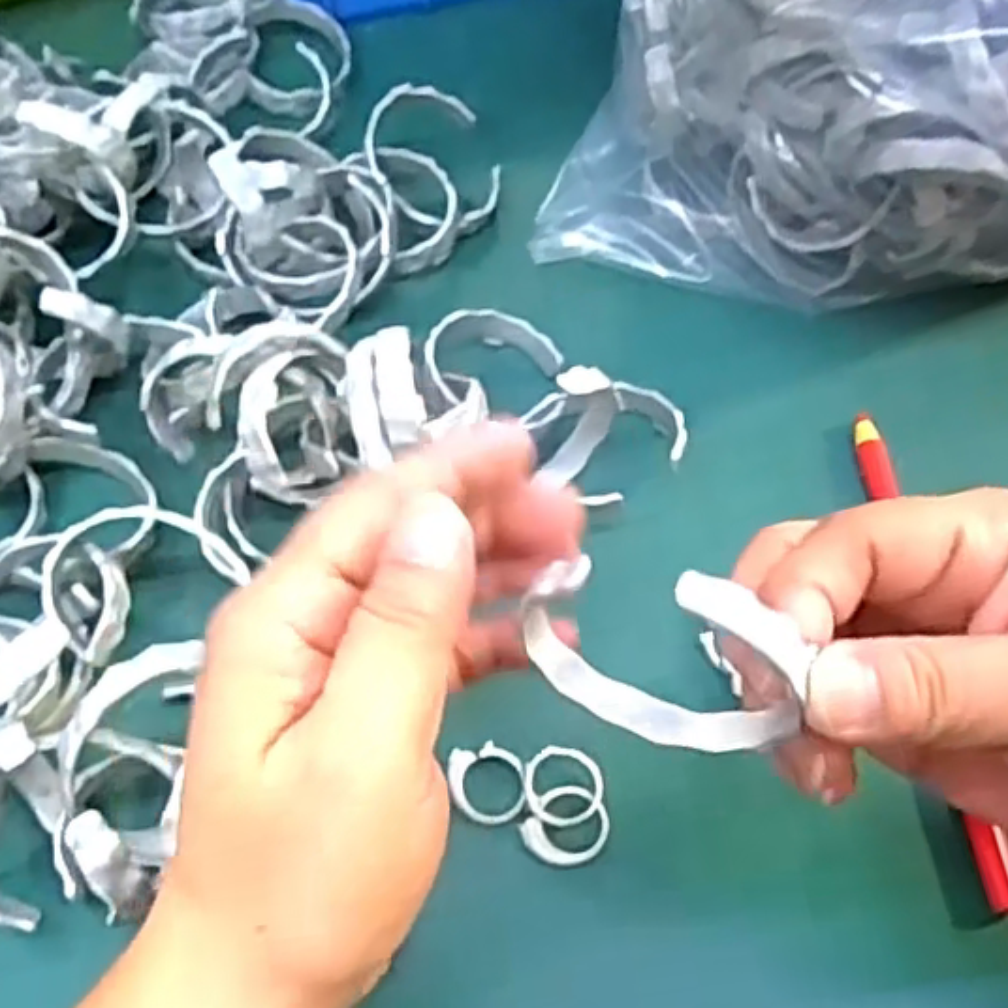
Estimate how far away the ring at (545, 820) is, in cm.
29.7
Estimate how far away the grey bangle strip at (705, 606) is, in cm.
22.5
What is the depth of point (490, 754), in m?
0.300
